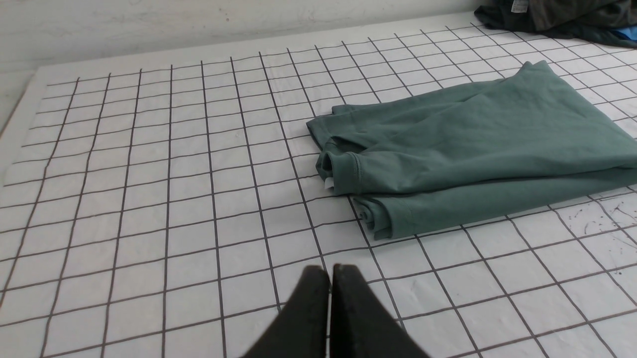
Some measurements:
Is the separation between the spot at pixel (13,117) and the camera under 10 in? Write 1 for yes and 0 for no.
0
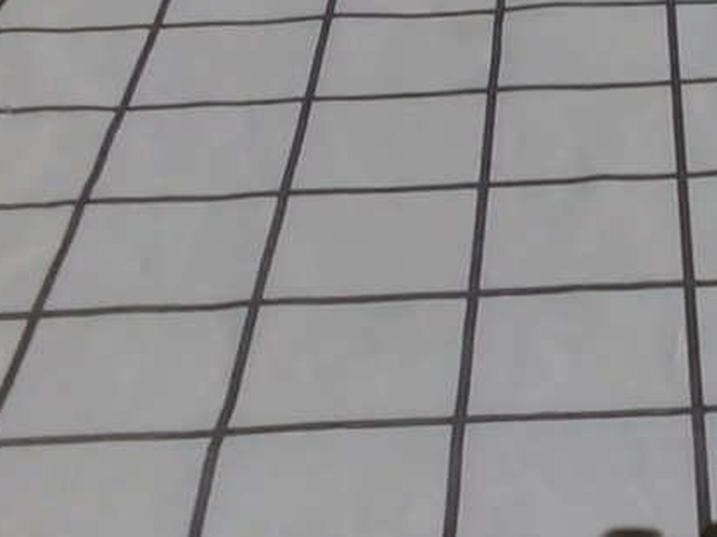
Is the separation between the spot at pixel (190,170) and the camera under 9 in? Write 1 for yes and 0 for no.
0
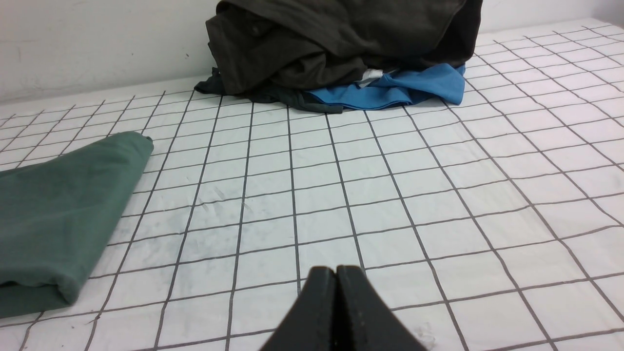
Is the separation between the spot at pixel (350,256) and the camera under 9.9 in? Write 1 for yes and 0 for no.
0
